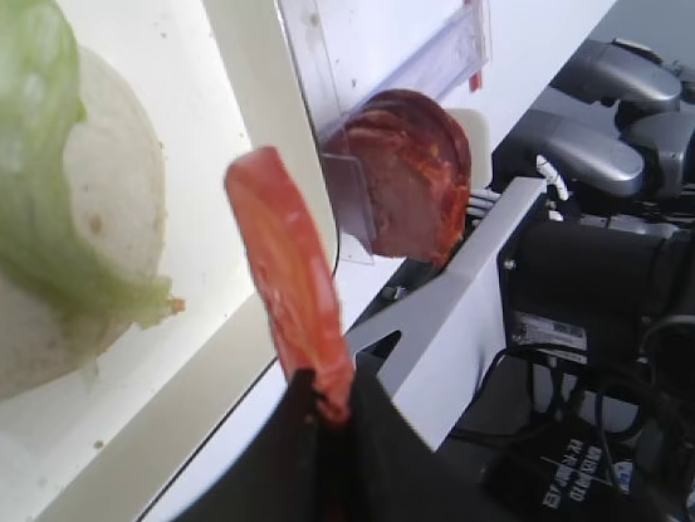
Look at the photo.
* **the tomato slice tip-to-tip length:** 51 mm
* **the lettuce leaf camera range:** 135 mm
* **distance between the lettuce leaf at [15, 151] and the tomato slice at [293, 283]:** 74 mm
